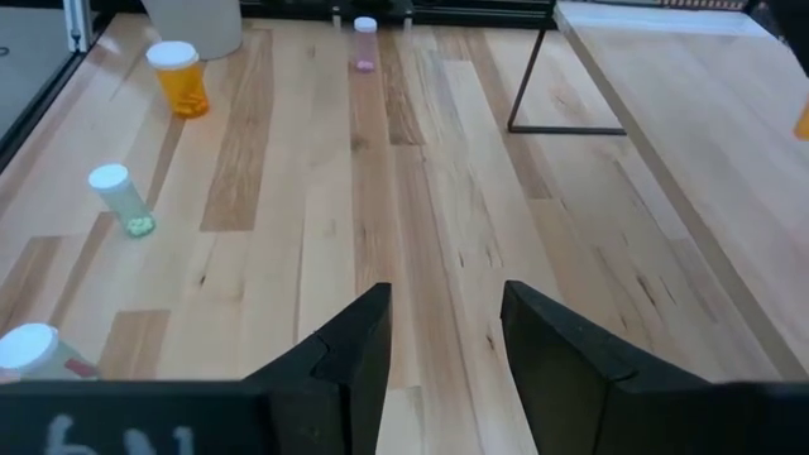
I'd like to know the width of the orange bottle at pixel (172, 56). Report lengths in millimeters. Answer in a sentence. I'd put it at 43 mm.
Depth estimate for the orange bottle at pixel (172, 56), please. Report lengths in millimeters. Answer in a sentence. Its depth is about 405 mm.
